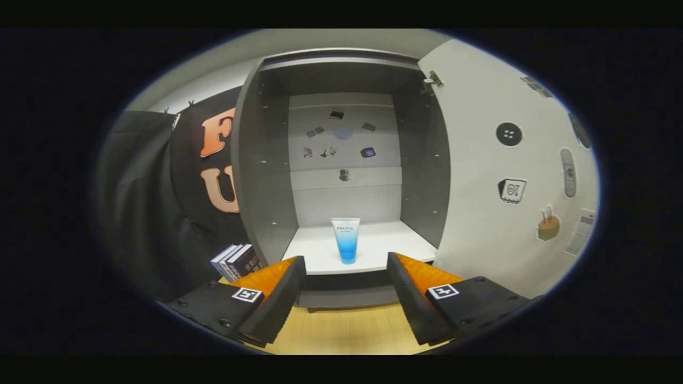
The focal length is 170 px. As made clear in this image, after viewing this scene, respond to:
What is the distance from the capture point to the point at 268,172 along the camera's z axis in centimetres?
36.3

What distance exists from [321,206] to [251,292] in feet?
1.739

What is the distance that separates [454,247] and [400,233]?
0.237 meters

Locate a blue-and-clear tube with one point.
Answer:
[346,240]

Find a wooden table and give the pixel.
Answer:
(347, 331)

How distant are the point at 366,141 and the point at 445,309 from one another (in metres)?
0.584

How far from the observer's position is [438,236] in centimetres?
38.2

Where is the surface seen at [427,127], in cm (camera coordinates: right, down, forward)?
(20.5, -20.6, 37.0)

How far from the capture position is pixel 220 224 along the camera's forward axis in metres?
0.817

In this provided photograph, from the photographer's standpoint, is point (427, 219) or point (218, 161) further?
point (218, 161)

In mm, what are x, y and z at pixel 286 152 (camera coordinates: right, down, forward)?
(-190, -173, 524)

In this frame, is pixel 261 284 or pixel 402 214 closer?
pixel 261 284

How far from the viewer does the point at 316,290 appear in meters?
0.513

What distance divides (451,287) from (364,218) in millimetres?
551

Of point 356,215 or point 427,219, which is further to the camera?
point 356,215

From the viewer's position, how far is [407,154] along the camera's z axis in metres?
0.518

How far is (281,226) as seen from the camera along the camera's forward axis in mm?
428

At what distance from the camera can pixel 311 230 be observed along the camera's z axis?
57.9 centimetres

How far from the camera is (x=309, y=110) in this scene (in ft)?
1.737
